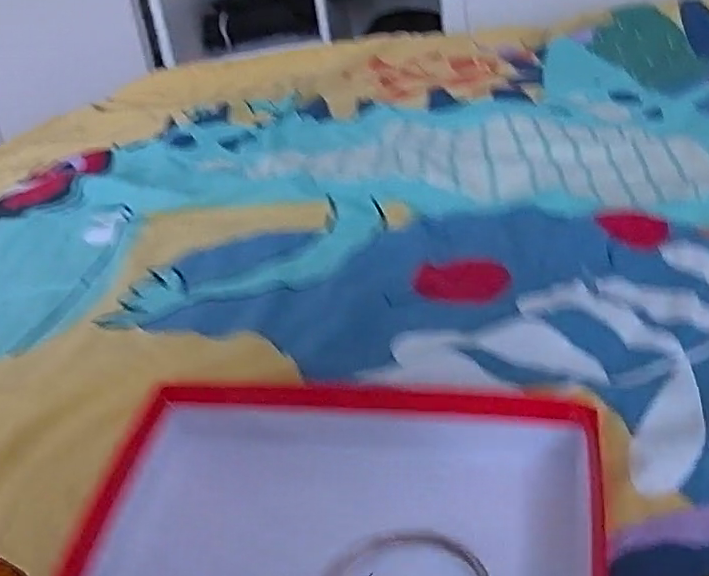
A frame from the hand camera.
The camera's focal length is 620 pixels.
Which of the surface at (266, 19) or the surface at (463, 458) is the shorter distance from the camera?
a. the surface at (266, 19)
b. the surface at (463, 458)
b
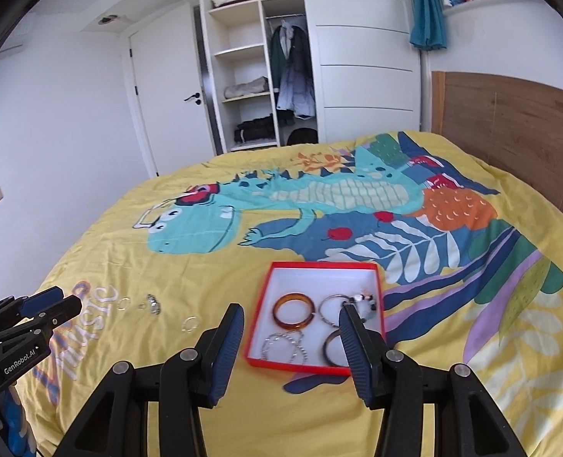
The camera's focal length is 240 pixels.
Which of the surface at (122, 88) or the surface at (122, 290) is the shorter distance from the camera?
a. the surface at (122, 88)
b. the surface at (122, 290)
b
